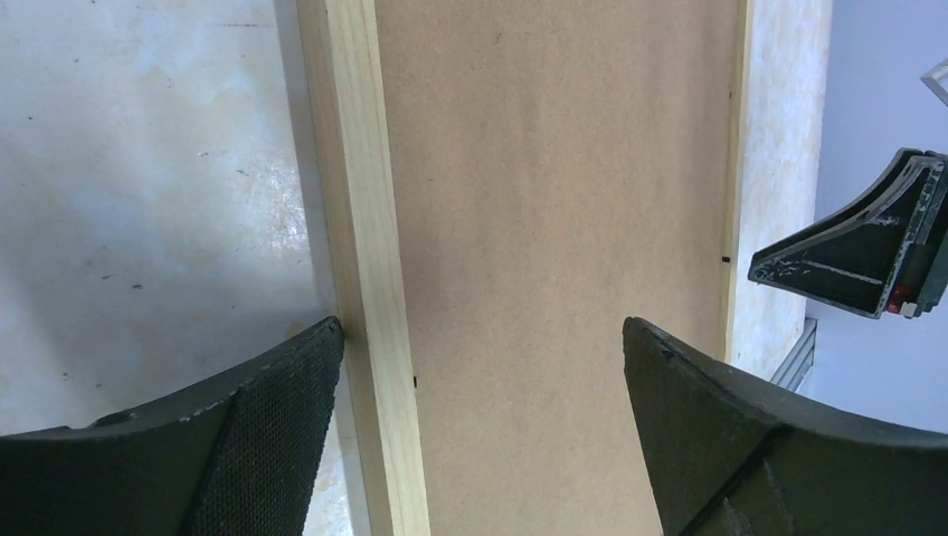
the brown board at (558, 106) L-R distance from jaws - Right by 3 cm.
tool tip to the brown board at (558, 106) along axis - 11 cm.
